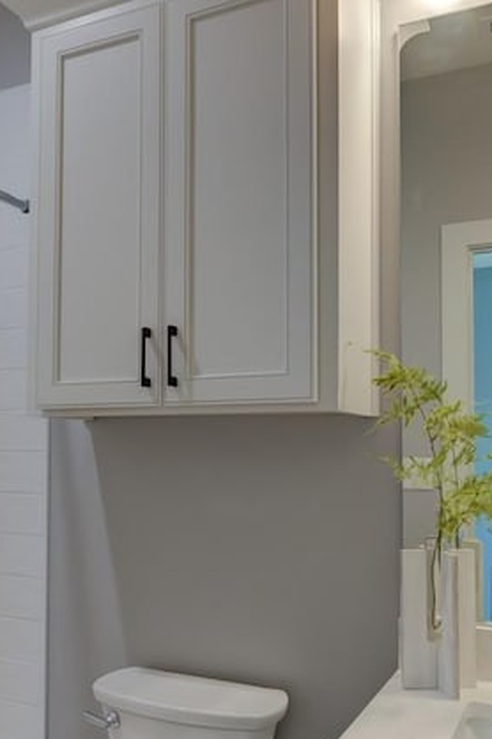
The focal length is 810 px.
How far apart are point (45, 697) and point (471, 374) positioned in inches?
52.1

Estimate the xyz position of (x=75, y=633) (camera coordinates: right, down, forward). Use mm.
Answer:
(-436, 672, 1978)

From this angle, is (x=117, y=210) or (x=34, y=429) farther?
(x=34, y=429)

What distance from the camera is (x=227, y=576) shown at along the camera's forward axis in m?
1.82

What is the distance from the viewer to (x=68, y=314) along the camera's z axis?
5.65 feet

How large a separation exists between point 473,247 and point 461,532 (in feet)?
1.85

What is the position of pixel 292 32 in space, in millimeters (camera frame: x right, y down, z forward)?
(80, -628, 1571)

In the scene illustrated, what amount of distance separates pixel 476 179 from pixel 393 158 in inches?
6.9

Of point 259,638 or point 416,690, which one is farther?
point 259,638

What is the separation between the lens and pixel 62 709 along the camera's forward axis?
199 cm

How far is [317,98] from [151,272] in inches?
17.8

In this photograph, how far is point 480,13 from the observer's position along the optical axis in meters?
1.71

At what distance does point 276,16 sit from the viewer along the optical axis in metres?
1.59

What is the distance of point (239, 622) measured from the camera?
1802 mm

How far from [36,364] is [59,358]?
0.06 metres

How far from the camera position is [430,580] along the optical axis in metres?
1.54

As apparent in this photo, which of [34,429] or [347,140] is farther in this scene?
[34,429]

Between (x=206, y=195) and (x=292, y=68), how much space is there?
28 cm

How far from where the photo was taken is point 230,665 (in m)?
1.80

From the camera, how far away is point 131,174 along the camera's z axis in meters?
1.68

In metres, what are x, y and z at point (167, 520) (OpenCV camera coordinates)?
(-0.19, 0.36, 1.89)
